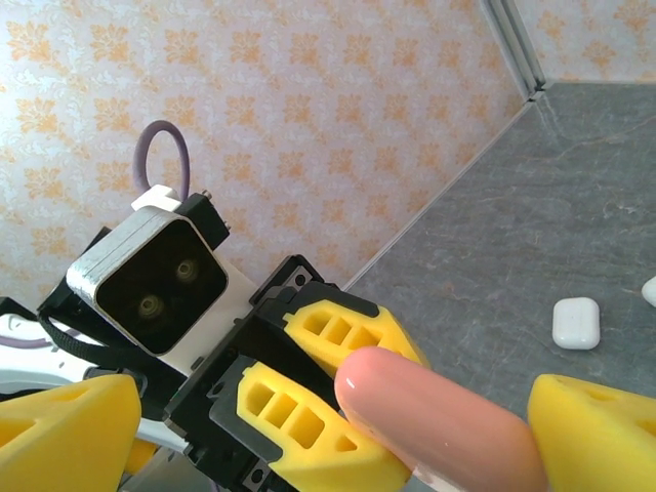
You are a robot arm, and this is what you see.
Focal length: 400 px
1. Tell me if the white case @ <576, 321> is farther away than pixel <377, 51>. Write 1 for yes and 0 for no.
0
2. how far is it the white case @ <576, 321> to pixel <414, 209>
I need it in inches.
17.6
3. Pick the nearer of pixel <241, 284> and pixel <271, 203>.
pixel <241, 284>
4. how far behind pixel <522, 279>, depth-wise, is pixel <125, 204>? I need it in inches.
4.4
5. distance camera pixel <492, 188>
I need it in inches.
26.4
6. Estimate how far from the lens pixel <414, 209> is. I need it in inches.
32.9
